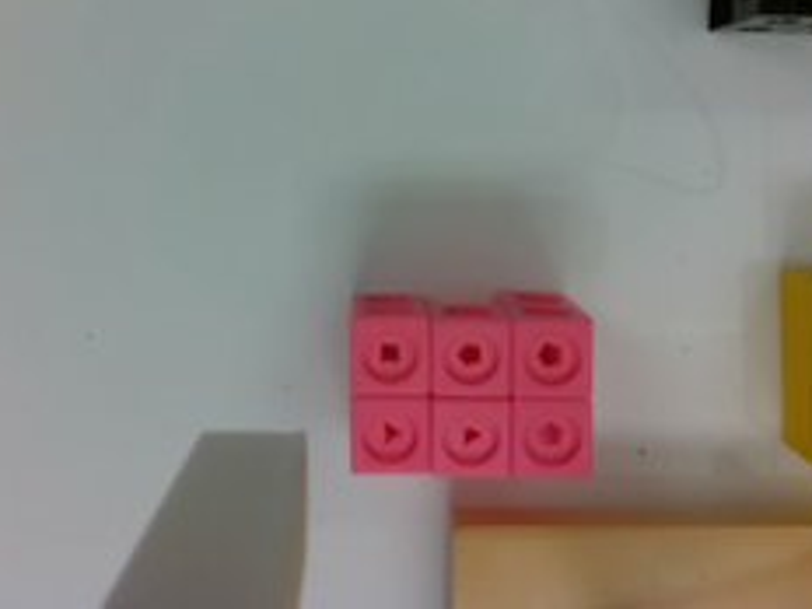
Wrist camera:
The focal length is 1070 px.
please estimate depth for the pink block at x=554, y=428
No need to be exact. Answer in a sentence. It's roughly 26 centimetres from the lens.
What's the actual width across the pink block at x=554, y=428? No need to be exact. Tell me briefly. Close to 2 centimetres.
